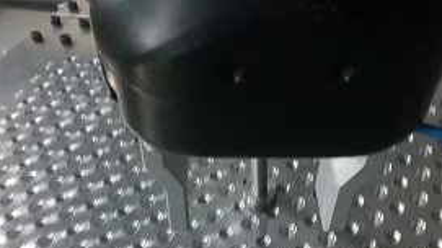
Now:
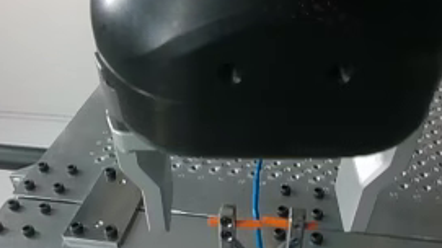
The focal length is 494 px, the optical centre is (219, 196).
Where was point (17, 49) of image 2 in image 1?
out of view
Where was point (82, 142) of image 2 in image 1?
out of view
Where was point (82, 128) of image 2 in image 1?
out of view
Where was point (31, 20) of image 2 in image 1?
out of view
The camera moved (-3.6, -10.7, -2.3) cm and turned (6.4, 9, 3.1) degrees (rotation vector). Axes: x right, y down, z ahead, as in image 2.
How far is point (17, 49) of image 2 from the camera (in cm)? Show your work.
Same point in image 1: out of view, so can't triangulate
Estimated depth ≈ 174.7 cm
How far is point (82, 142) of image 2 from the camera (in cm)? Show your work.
Same point in image 1: out of view, so can't triangulate
Estimated depth ≈ 53.7 cm
